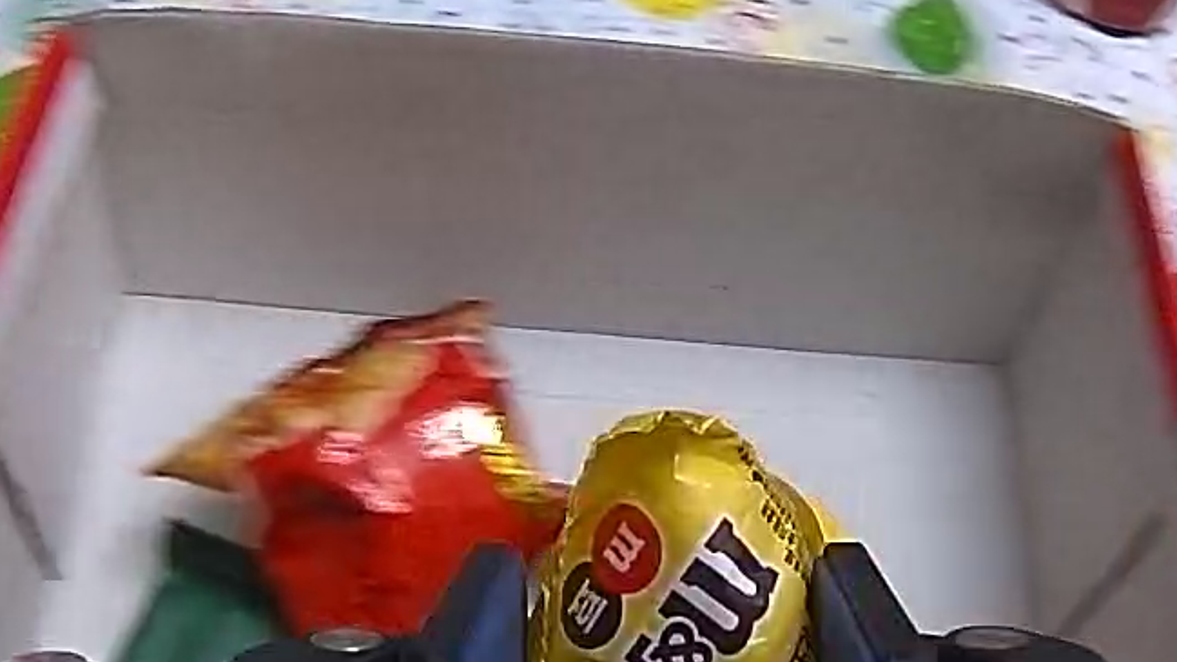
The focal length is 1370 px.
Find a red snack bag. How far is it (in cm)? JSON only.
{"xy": [374, 477], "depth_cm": 29.5}
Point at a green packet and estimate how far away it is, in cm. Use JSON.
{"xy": [193, 623], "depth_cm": 31.4}
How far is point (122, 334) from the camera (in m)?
0.378
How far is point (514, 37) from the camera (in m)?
0.325
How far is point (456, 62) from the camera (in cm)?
32.9
